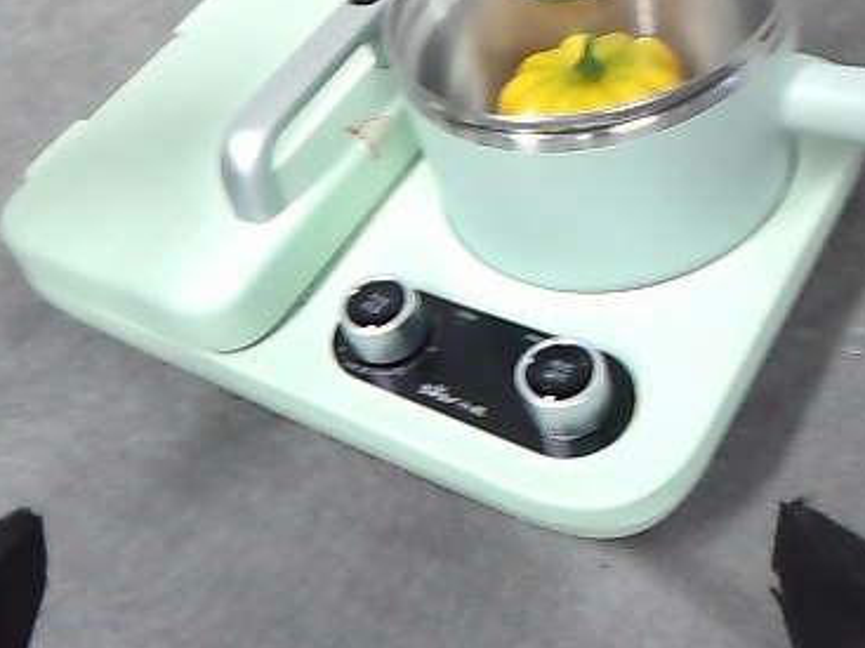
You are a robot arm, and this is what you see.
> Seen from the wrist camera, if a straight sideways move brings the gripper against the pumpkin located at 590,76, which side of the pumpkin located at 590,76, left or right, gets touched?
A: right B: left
B
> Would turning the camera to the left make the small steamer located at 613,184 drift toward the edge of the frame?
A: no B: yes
B
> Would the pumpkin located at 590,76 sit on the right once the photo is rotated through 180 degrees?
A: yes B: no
B
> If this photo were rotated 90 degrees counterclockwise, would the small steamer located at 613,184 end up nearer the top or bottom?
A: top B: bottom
A
